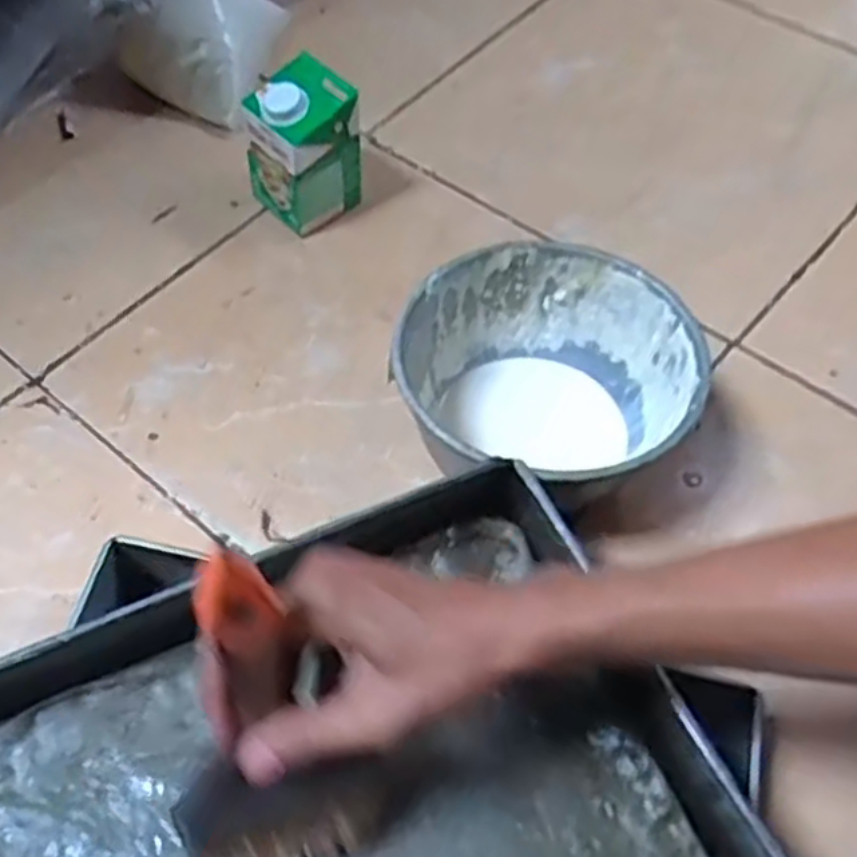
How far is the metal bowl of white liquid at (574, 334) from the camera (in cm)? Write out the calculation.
Edge pixels: (390, 364), (711, 364)
Real size ~ 22.4 cm
Size in the image = 711 - 390 = 321 px
Focal length ~ 890 px
Depth = focal length * real size / size in the image = 890 * 22.4 / 321 = 62.1 cm
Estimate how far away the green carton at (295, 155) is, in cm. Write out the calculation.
Edge pixels: (298, 54), (306, 235)
Real size ~ 15.8 cm
Size in the image = sqrt((306 - 298)**2 + (235 - 54)**2) = 181 px
Depth = focal length * real size / size in the image = 890 * 15.8 / 181 = 77.7 cm
